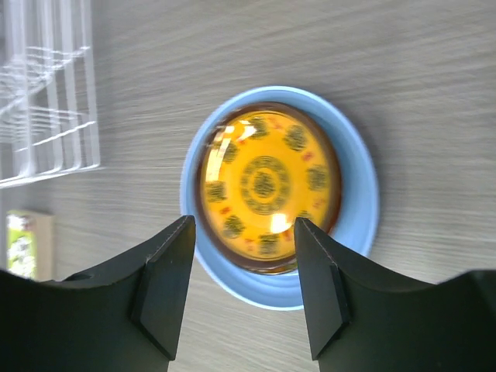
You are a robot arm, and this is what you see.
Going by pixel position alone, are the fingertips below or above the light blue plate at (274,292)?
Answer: above
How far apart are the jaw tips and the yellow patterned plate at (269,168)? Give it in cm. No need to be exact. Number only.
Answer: 14
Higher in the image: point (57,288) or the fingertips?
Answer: the fingertips
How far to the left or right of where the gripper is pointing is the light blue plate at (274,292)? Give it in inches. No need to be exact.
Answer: right 1
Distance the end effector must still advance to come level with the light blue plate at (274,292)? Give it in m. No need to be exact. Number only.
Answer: 0.02
